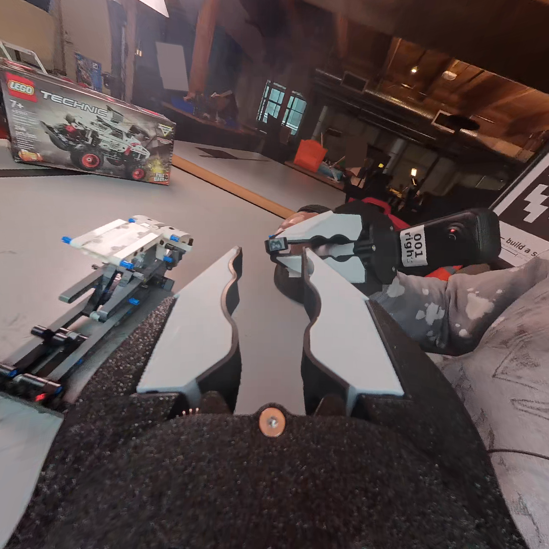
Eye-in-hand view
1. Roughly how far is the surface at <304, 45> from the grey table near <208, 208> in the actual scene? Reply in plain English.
It comes to 17.4 feet.
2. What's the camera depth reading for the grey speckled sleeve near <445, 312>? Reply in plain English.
Somewhere near 1.1 feet.
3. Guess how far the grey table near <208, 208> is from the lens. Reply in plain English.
Roughly 1.9 feet.
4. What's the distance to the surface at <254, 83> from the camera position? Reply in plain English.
That's 13.9 feet.
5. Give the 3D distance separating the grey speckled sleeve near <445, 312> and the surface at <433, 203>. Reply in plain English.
My estimate is 3.9 feet.
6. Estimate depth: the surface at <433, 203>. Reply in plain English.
4.1 feet or so.
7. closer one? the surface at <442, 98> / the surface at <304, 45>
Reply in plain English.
The surface at <304, 45>.
